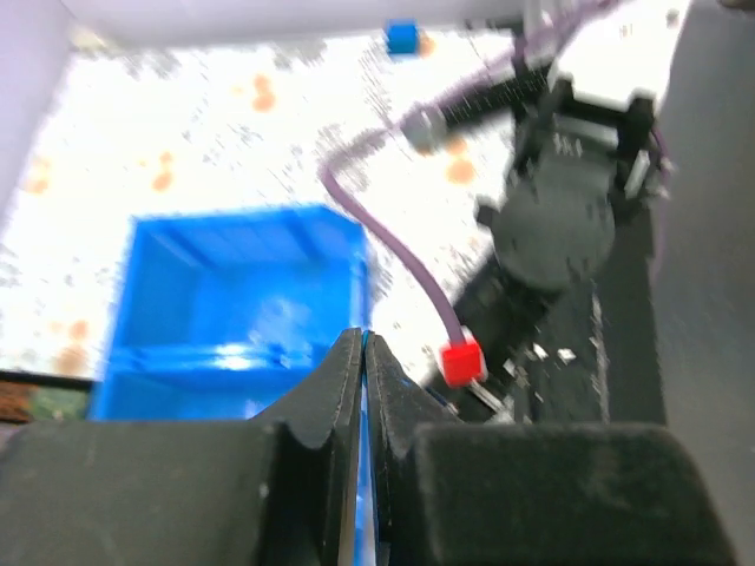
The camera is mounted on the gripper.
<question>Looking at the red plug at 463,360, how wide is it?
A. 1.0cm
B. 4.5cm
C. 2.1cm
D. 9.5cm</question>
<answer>C</answer>
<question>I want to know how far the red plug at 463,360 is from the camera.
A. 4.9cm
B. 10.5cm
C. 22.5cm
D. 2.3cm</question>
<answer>C</answer>
